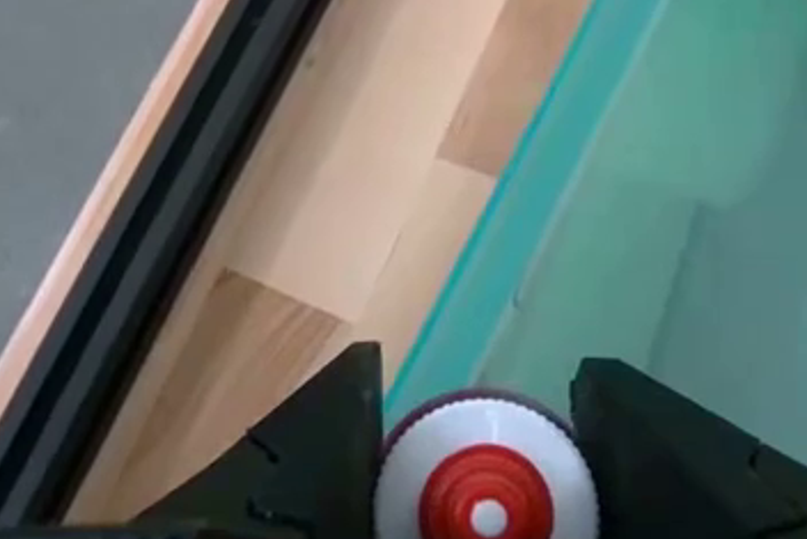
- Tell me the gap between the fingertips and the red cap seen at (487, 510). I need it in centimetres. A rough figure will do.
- 3 cm
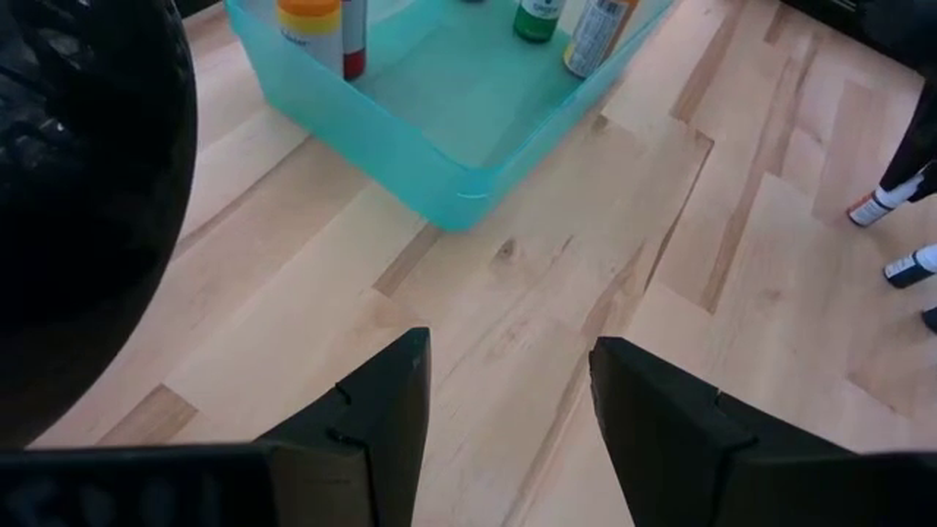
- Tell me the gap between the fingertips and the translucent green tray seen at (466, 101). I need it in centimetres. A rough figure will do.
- 27 cm
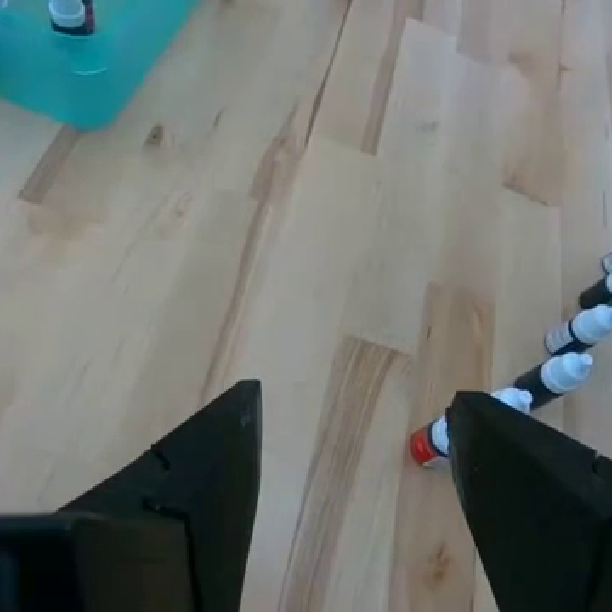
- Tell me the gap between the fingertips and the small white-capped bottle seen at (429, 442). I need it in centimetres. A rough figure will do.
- 15 cm
